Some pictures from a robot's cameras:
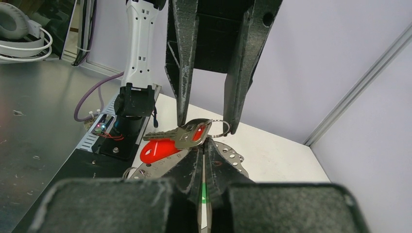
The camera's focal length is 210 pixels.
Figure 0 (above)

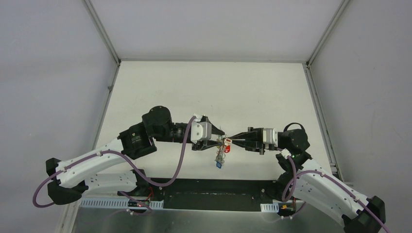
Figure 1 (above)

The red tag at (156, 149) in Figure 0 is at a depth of 0.140 m.
